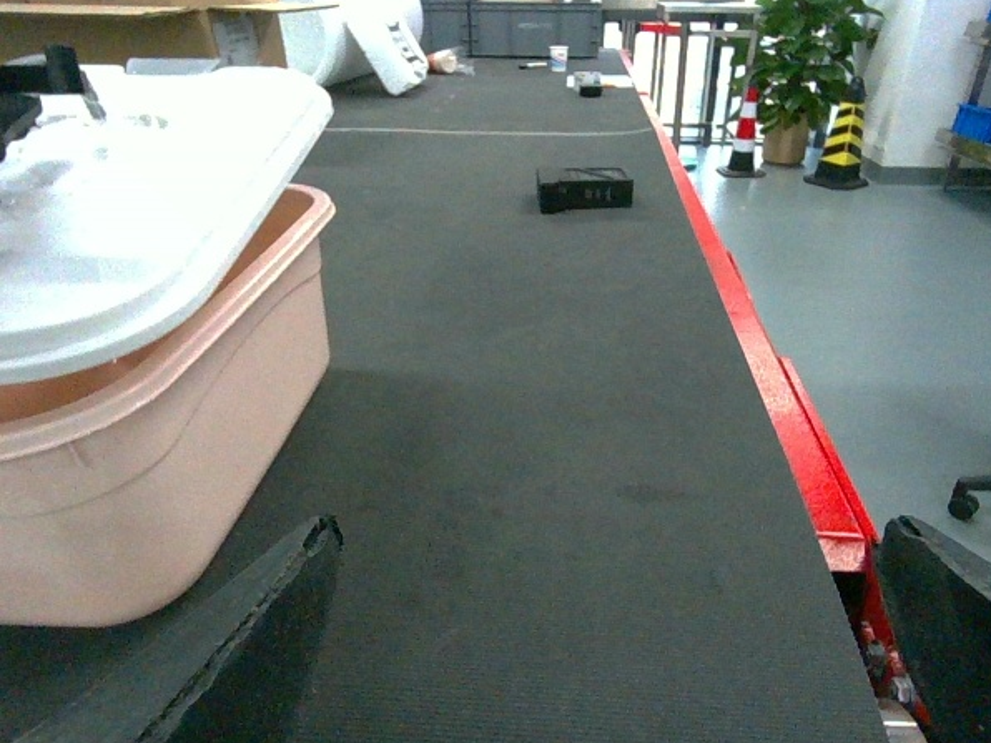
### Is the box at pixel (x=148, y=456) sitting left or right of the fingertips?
Looks like left.

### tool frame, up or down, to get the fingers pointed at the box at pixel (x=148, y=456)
Move the gripper down.

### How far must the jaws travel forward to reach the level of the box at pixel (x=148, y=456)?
15.6 centimeters.

